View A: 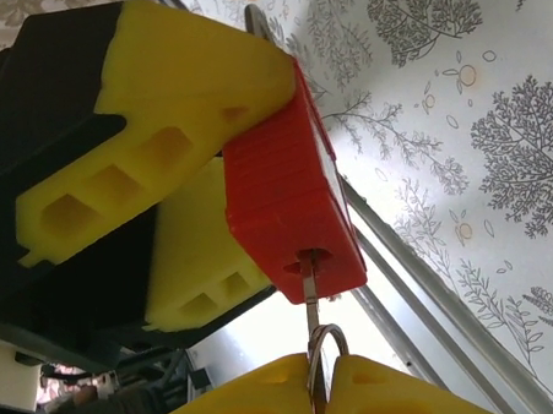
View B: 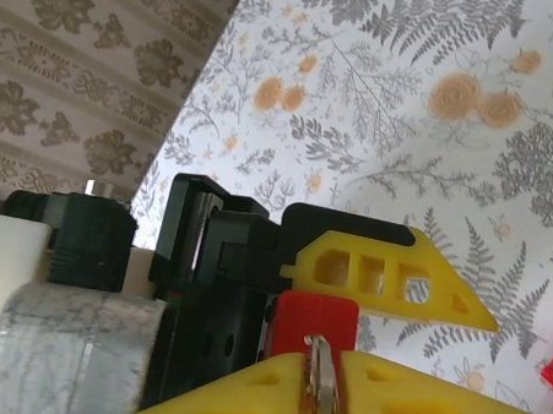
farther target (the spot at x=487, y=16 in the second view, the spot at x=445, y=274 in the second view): The spot at x=487, y=16 in the second view.
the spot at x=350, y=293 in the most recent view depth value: 0.139 m.
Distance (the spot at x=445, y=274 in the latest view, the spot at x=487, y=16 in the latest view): 0.309 m.
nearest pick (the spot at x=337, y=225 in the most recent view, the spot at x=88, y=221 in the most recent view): The spot at x=88, y=221 in the most recent view.
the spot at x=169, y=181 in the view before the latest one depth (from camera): 0.103 m.
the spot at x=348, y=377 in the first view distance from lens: 0.079 m.
